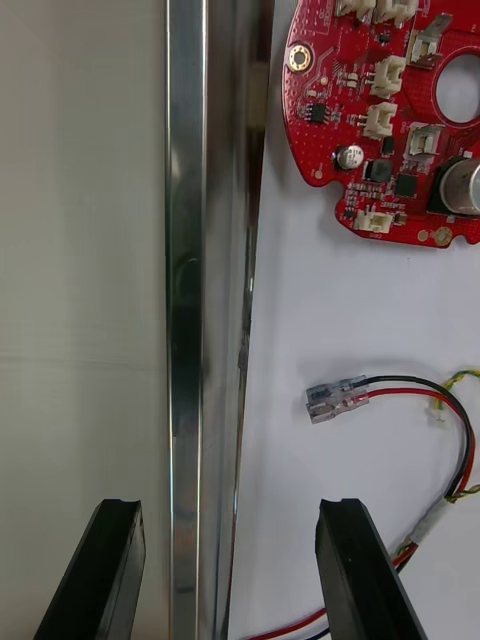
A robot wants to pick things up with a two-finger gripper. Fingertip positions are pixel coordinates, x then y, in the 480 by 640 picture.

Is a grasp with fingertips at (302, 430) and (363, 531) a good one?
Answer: No

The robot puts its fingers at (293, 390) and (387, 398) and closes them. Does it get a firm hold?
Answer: No

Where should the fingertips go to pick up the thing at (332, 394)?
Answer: [[334, 366], [346, 420]]

